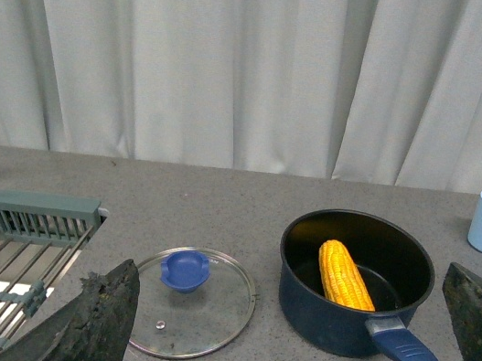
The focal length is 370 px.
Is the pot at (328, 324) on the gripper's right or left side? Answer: Right.
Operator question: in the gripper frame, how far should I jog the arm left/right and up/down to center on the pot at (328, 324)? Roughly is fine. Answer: 7 centimetres to the right; 22 centimetres down.
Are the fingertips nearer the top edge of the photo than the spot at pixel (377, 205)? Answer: No.
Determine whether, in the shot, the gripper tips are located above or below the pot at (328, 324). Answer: Above.
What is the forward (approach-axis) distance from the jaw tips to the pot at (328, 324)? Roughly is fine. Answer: 18 centimetres.
